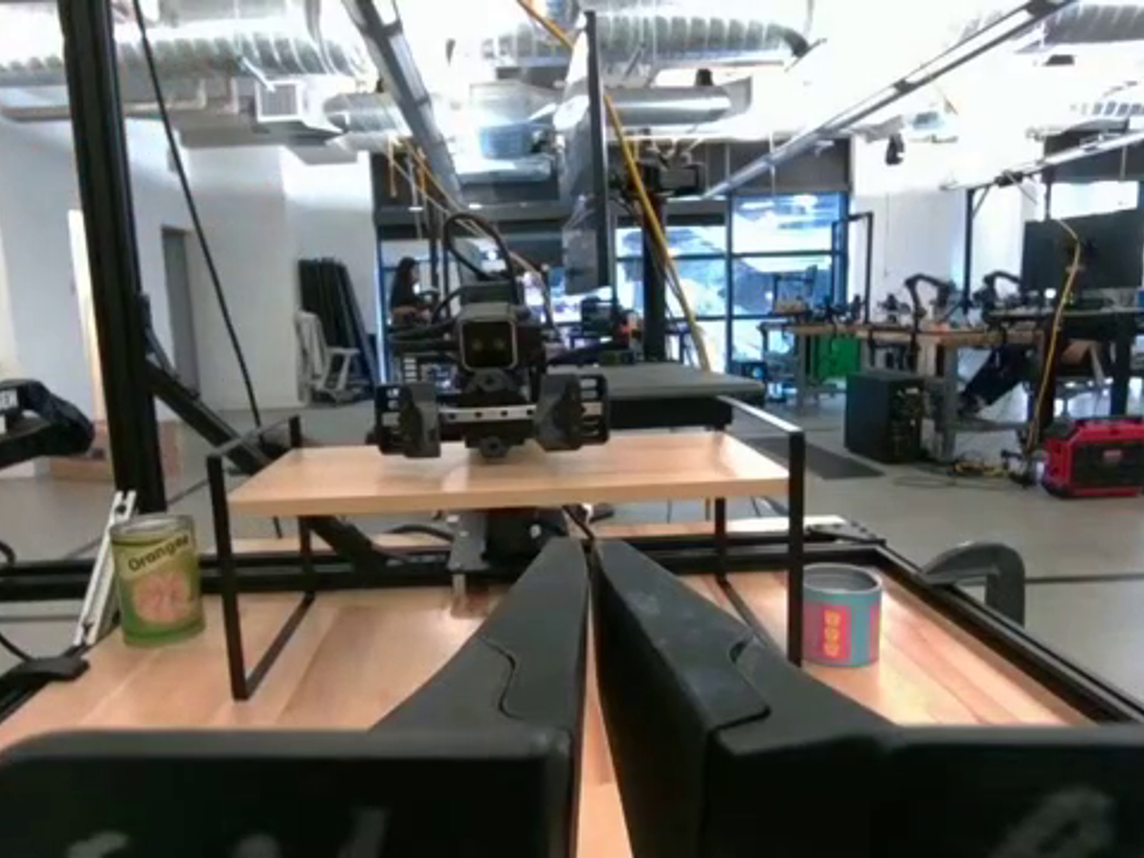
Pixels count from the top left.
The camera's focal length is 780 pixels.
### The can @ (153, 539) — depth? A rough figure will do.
approximately 64 centimeters

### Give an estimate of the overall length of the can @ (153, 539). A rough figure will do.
approximately 11 centimeters

